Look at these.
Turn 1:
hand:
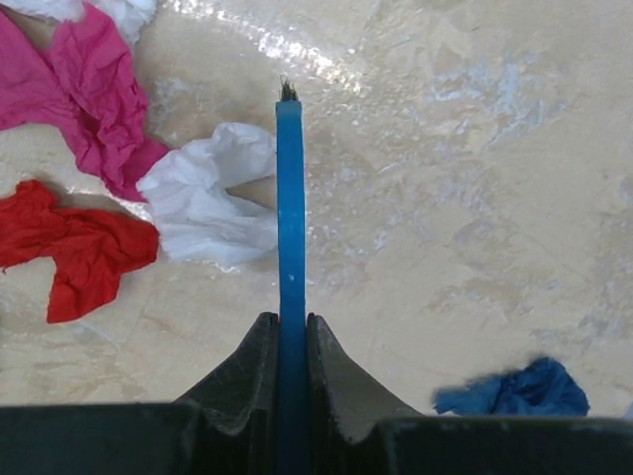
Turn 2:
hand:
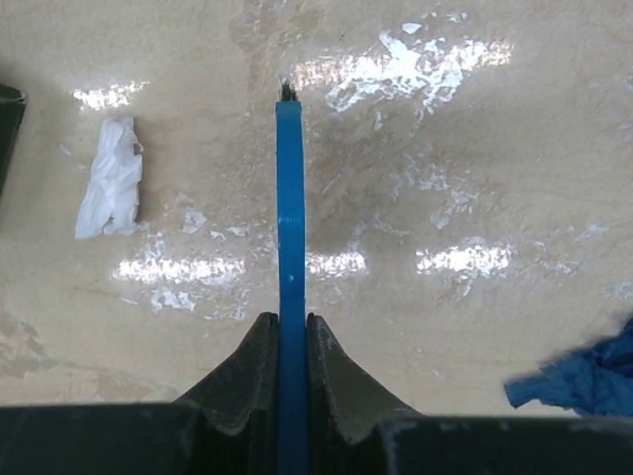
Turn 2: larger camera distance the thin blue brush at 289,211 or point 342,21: point 342,21
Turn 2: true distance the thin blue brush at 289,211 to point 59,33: 21.5 centimetres
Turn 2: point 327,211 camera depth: 26.9 centimetres
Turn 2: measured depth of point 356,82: 25.0 centimetres
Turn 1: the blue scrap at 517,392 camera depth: 31.4 centimetres
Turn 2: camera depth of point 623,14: 22.7 centimetres
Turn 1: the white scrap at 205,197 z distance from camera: 21.6 centimetres
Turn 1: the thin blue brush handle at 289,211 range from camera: 12.0 centimetres
